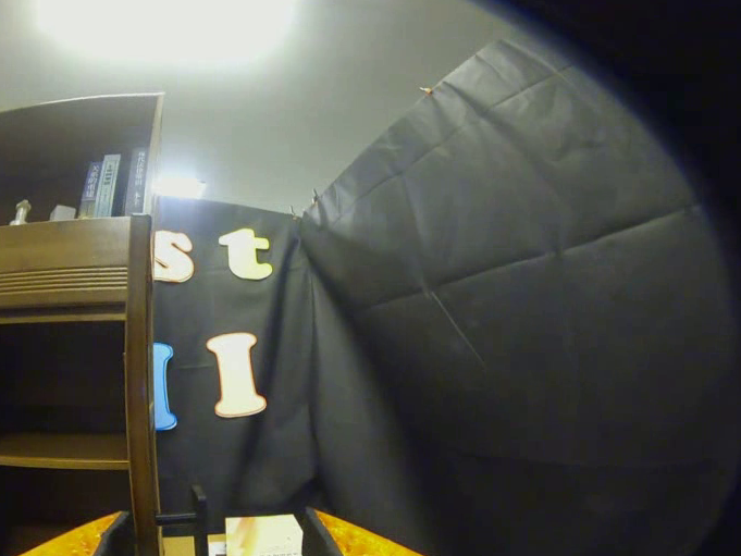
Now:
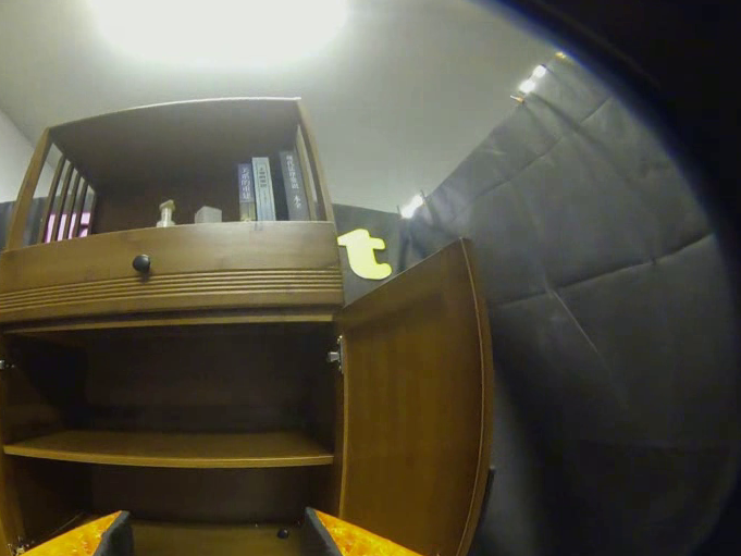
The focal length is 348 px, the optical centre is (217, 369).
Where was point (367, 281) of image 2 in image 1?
[243, 281]
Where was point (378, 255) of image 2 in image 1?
[260, 254]
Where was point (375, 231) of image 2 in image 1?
[262, 230]
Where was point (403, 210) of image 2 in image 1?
[295, 209]
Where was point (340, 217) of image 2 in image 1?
[225, 216]
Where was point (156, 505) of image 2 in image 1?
[12, 505]
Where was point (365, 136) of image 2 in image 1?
[267, 136]
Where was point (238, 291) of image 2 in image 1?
[35, 290]
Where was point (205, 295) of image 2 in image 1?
[5, 295]
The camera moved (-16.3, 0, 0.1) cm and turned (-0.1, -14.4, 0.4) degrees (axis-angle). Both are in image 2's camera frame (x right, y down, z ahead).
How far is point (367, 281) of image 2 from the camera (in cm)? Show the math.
Same point in image 1: (243, 281)
Lens distortion: too large to triangulate
Estimated depth ~ 124.4 cm
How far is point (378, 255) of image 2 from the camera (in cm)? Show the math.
Same point in image 1: (260, 254)
Lens distortion: too large to triangulate
Estimated depth ~ 127.2 cm
